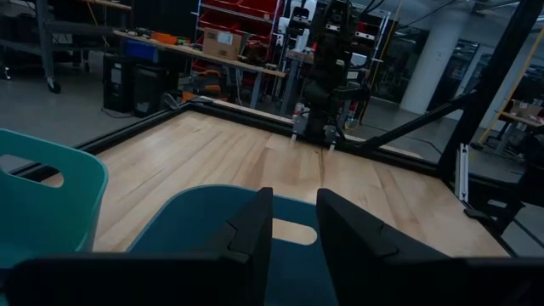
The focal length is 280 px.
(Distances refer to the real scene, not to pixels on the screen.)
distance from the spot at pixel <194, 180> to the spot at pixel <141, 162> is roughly 10cm
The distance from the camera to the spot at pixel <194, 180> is 45cm.
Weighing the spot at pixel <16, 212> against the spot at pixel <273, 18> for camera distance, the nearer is the spot at pixel <16, 212>.
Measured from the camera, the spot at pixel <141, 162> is 47cm away.
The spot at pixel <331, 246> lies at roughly 9cm from the camera.
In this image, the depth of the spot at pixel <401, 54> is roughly 495cm.
